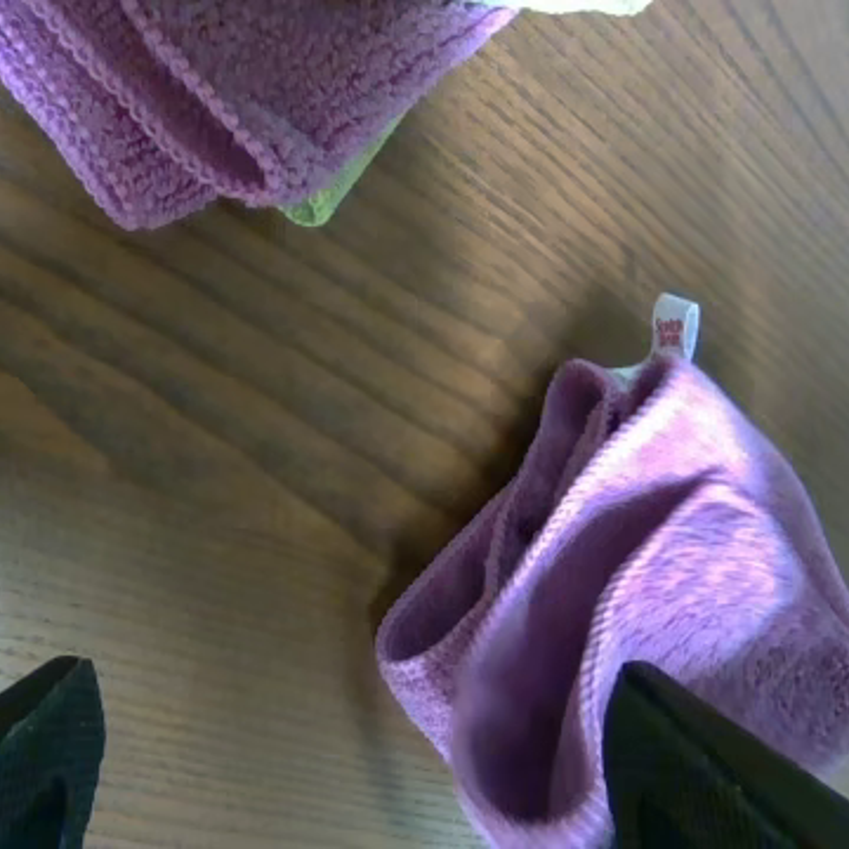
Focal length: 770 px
Operator: In a horizontally flipped print of this photo, which half, right or left, should you tell a friend to check for the part of the cloth near column 647, row 555?
A: left
B: right
Robot: A: left
Operator: If the robot grabbed at the view's centre and missed the white tag near column 678, row 314, which way should the next attempt move, left or right?
A: right
B: left
Robot: A: right
